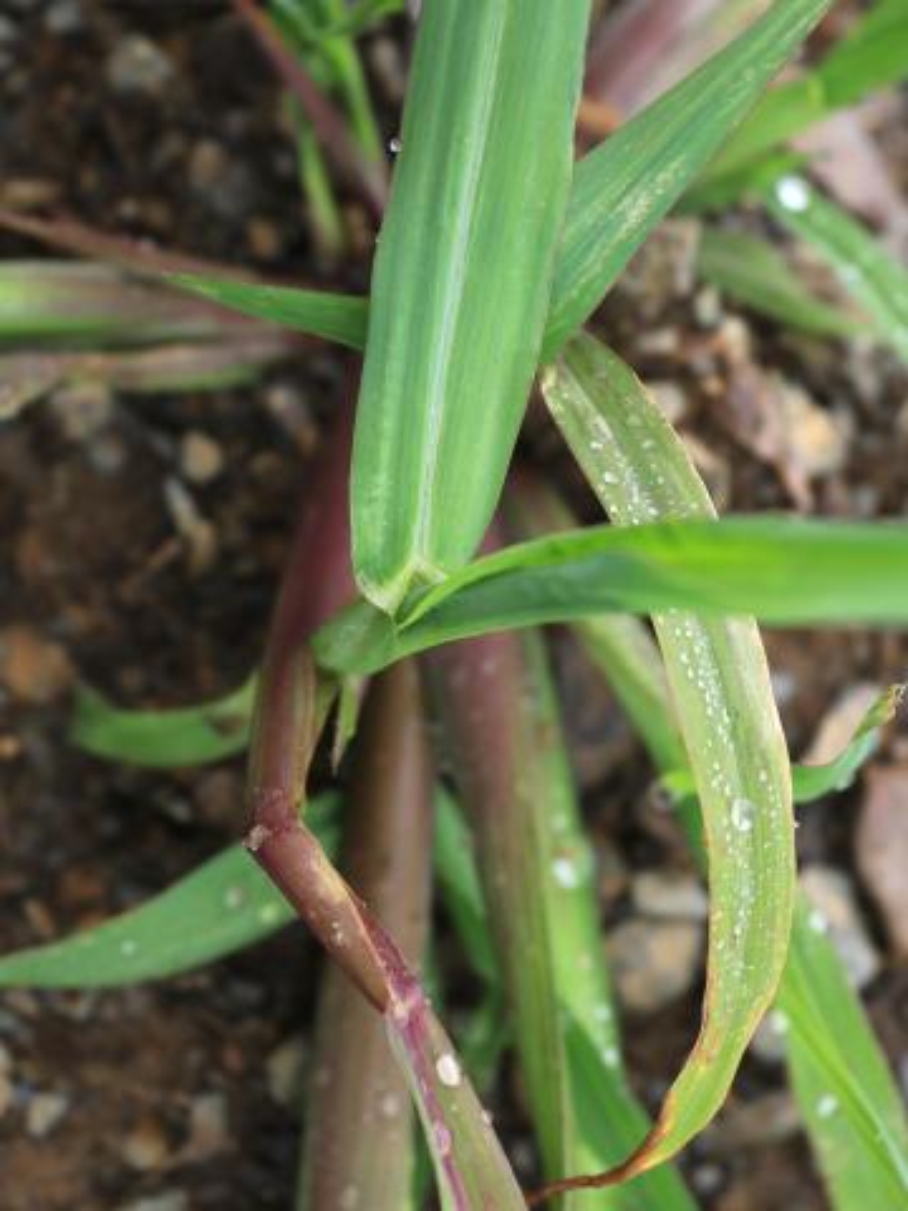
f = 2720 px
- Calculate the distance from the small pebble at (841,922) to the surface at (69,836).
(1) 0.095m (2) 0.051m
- (1) 0.095m
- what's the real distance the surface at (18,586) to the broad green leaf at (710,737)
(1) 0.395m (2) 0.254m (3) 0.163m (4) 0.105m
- (4) 0.105m
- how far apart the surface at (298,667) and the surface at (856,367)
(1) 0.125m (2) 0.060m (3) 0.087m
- (1) 0.125m
